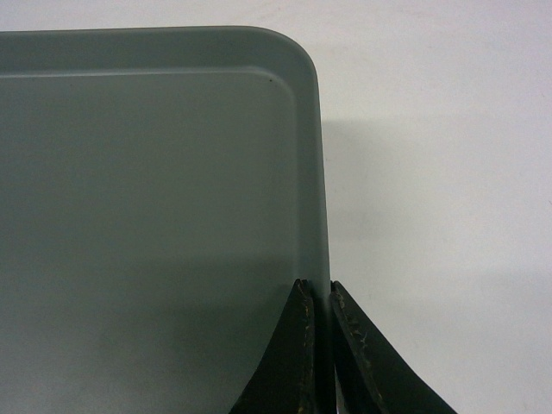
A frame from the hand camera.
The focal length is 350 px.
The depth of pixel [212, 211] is 12 cm.
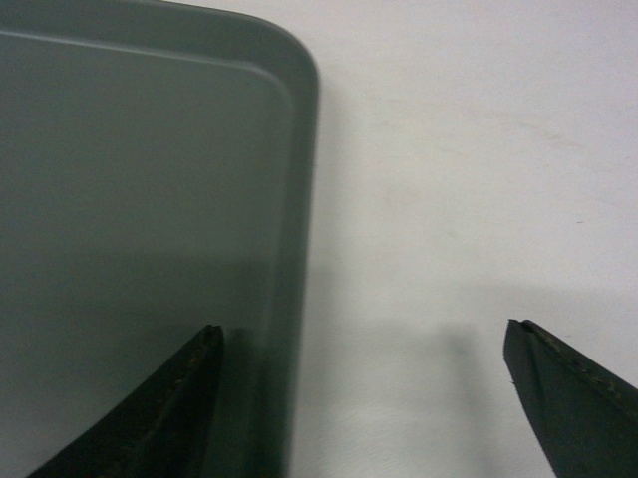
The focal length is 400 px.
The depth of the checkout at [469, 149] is 16 cm.
